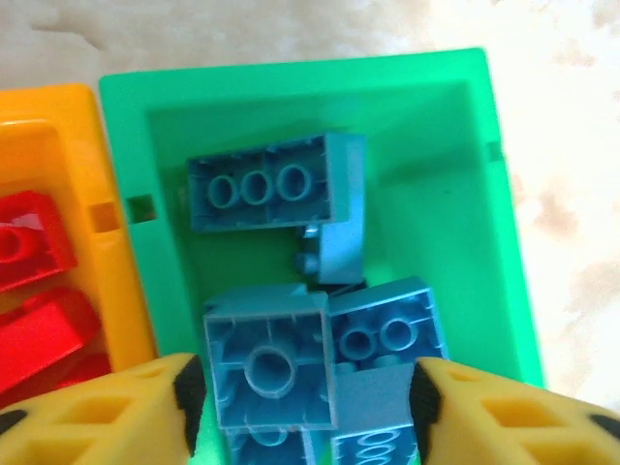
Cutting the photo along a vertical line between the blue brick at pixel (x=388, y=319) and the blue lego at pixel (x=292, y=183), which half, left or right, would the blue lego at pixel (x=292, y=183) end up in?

left

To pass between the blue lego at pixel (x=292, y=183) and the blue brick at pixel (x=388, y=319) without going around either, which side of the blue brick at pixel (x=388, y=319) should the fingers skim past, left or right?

left

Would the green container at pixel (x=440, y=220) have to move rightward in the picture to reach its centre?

no

